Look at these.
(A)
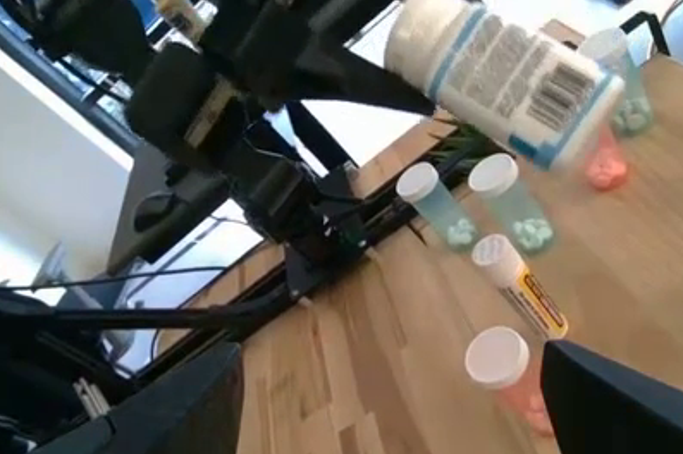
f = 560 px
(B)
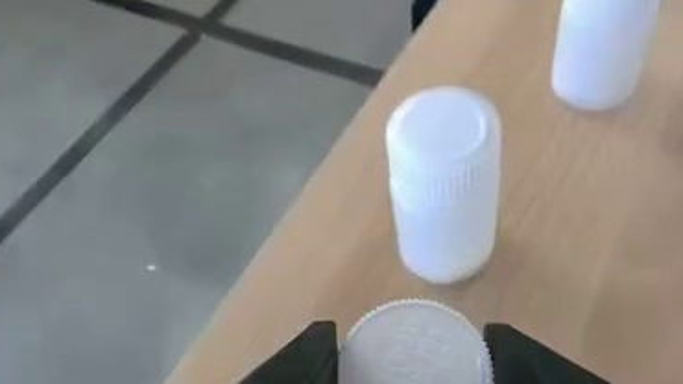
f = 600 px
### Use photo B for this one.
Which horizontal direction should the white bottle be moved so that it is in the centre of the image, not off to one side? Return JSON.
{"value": "left"}

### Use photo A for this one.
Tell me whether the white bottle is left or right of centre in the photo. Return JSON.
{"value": "right"}

